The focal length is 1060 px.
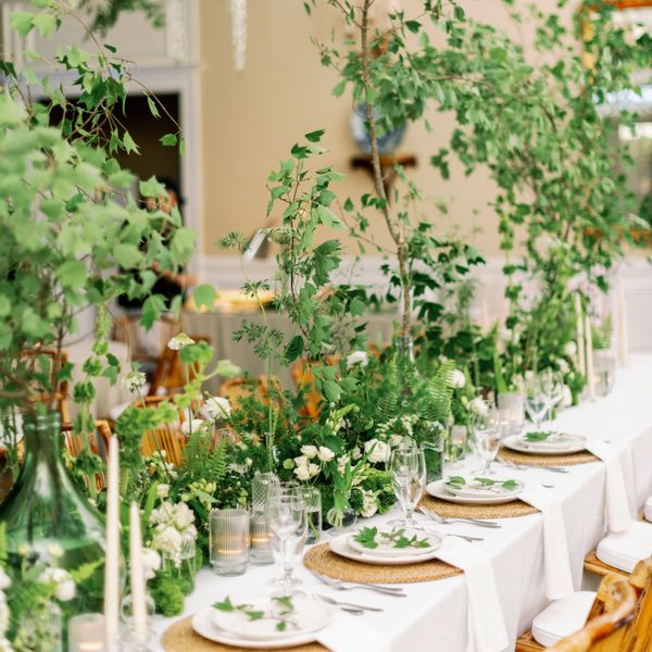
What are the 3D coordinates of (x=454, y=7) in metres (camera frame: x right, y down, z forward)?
(0.36, -0.89, 2.96)

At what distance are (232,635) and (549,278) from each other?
8.67 feet

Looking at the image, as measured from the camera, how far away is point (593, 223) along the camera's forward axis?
4340mm

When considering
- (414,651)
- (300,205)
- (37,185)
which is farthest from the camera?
(300,205)

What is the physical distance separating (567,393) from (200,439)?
195 cm

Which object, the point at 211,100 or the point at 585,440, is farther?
the point at 211,100

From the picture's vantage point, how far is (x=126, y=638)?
4.79 feet

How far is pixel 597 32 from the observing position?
162 inches

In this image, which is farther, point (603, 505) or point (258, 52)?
point (258, 52)

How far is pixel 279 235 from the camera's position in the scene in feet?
7.32

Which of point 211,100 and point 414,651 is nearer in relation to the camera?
point 414,651

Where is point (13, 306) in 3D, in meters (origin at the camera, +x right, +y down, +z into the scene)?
(-0.44, -0.03, 1.48)

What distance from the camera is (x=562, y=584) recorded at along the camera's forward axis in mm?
2314

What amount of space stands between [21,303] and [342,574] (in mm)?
767

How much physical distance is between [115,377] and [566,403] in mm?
2306

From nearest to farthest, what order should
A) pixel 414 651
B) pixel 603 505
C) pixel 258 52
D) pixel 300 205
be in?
1. pixel 414 651
2. pixel 300 205
3. pixel 603 505
4. pixel 258 52

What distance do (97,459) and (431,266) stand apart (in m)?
1.66

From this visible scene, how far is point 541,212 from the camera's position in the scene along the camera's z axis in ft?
13.6

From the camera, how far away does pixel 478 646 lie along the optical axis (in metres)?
1.91

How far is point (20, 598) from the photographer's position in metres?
1.42

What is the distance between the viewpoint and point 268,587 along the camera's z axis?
182 centimetres

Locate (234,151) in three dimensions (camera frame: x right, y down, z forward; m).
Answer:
(-0.80, -1.52, 9.20)

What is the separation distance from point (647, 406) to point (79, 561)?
8.67 feet
